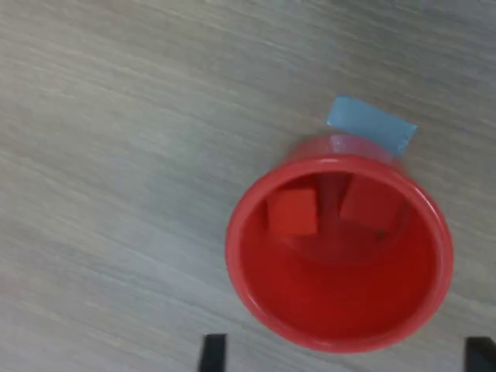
(1) Width of the red bin please.
[A] 94 mm
[B] 150 mm
[C] 239 mm
[D] 381 mm
Solution: [A]
